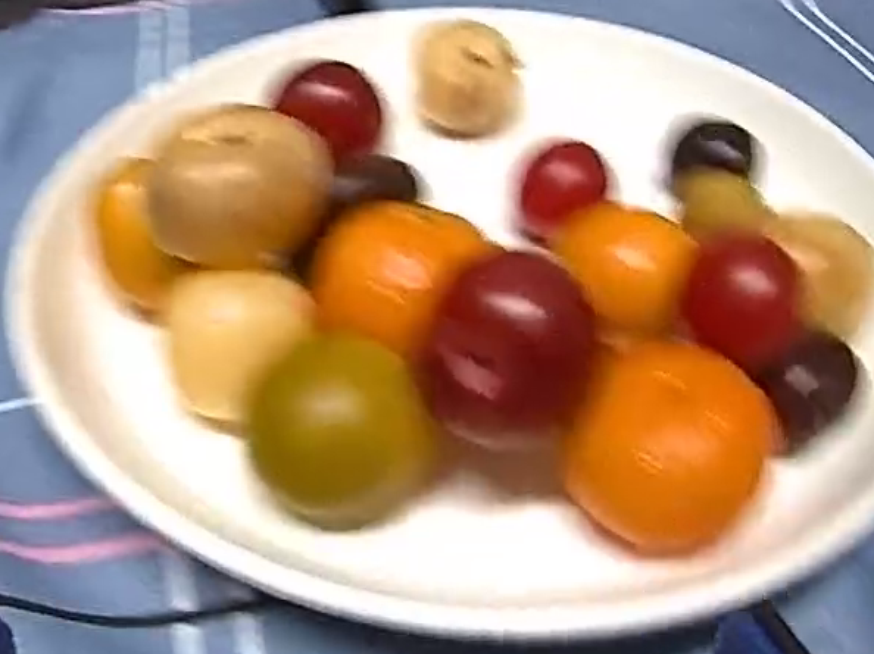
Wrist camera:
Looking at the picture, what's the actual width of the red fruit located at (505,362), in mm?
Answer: About 32 millimeters.
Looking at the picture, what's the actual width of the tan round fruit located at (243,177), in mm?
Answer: About 42 millimeters.
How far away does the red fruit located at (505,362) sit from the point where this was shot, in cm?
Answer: About 16.6 centimeters.
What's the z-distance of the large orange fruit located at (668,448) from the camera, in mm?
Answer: About 168 millimeters.
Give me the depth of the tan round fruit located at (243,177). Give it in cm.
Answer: About 19.6 centimeters.
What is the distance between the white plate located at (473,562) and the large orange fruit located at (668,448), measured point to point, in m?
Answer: About 0.049 meters.
